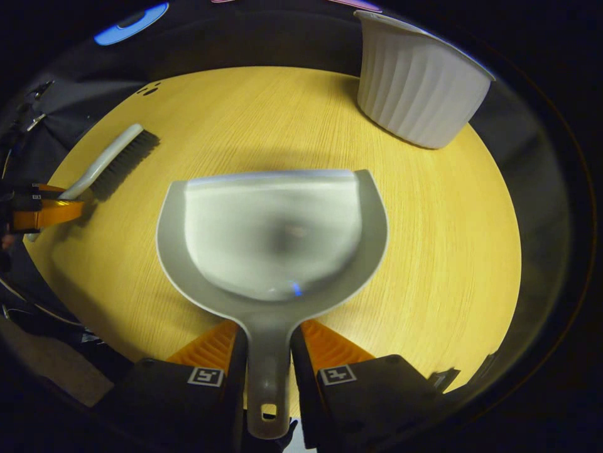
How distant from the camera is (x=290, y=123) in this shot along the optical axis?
0.758 ft

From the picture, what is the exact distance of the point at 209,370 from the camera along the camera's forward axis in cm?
6.0

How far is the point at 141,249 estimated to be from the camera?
6.92 inches

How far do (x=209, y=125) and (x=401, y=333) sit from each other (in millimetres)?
366

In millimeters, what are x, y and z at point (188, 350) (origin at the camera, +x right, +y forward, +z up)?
(-59, 79, -79)

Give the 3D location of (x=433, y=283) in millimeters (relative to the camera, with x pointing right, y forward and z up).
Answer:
(152, 183, -69)

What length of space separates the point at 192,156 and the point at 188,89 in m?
0.201

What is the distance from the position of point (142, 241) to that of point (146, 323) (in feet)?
0.366

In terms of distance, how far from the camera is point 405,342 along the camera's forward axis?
163mm

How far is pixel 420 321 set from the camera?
169 millimetres

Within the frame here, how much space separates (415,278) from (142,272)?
11.91 inches

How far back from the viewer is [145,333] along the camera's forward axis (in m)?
0.147

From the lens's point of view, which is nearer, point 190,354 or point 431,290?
point 190,354

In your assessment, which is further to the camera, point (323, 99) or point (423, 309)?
point (323, 99)

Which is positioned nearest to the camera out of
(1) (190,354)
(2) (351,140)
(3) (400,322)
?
(1) (190,354)

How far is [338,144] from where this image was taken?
0.229 metres

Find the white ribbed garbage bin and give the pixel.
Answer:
(415, 89)

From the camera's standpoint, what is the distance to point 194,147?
21.0 cm

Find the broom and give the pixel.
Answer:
(114, 162)

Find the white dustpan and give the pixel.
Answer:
[271,233]
